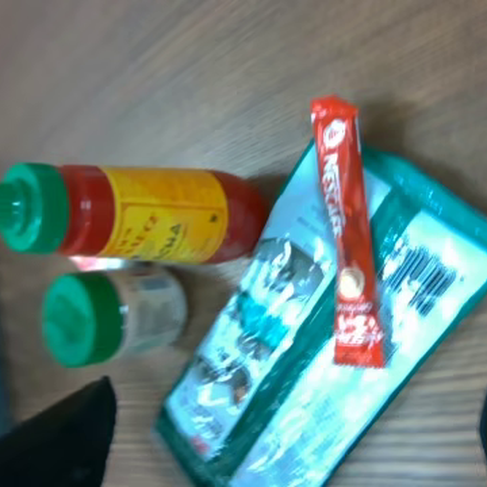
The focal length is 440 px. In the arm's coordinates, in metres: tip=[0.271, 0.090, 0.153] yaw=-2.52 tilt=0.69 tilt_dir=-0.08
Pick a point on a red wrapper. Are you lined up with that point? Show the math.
Red wrapper: pixel (333, 112)
Where the gripper would land, going straight down: (457, 311)
Gap right in the picture ≈ -0.062 m
Gap up in the picture ≈ 0.106 m
Picture right, in the arm's axes = (cos(yaw), sin(yaw)) = (cos(-2.52), sin(-2.52)) = (-0.813, -0.582)
Picture up, in the arm's axes = (-sin(yaw), cos(yaw)) = (0.582, -0.813)
Move = gap right · picture right + gap up · picture up = -0.062 · (-0.813, -0.582) + 0.106 · (0.582, -0.813) = (0.112, -0.050) m
Target = tip + move = (0.271, 0.090) + (0.112, -0.050) = (0.383, 0.040) m
Distance to move = √(0.112² + (-0.050)²) = 0.123 m
Lined up (within 0.02 m)? 0.123 ≥ 0.02, so no
